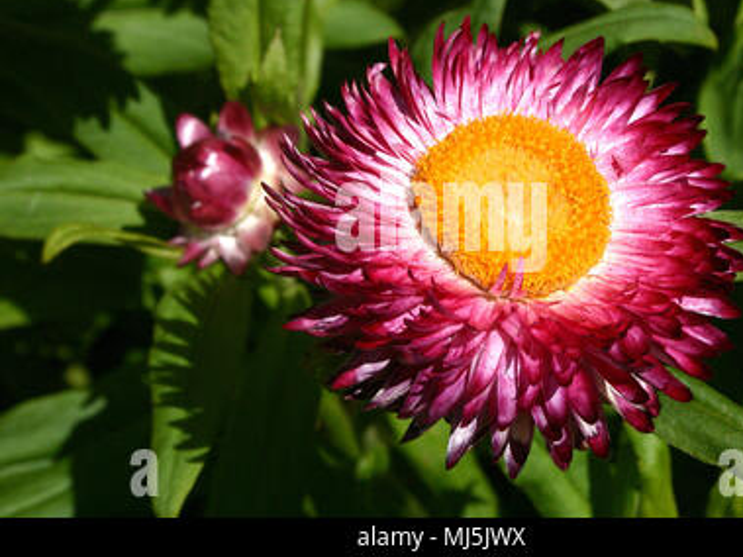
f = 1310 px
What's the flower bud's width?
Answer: 0.015 m
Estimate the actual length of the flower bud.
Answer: 0.021 m
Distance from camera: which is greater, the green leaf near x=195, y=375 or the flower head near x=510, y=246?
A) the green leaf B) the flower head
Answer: A) the green leaf
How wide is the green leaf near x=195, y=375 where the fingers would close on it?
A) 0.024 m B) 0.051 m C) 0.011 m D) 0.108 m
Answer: C) 0.011 m
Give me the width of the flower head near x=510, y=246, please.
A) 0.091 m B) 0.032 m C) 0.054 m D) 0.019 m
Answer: C) 0.054 m
